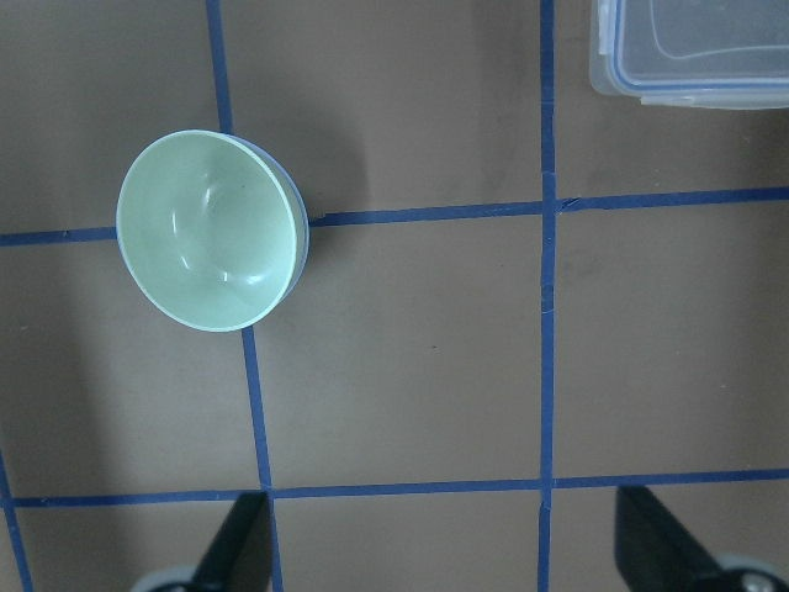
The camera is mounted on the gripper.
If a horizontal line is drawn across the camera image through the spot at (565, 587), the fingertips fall above it.
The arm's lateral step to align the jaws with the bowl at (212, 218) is 15.7 cm to the left.
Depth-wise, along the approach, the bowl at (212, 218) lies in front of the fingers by 29.8 cm.
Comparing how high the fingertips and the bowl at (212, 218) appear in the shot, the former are lower.
